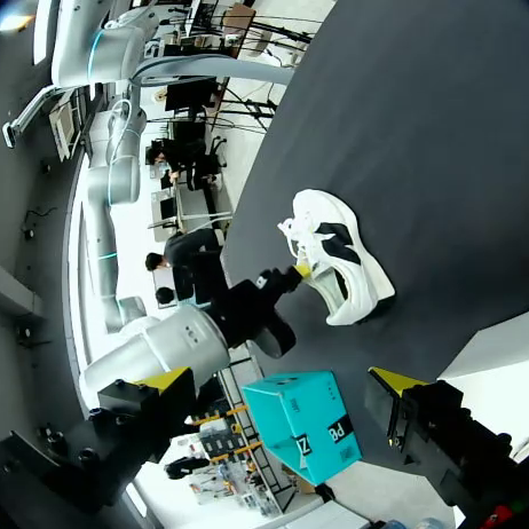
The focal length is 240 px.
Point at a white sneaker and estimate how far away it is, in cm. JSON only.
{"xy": [347, 277], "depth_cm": 37.0}
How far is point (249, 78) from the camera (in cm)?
73.1
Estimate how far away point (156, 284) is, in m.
3.100
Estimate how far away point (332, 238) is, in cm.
40.0
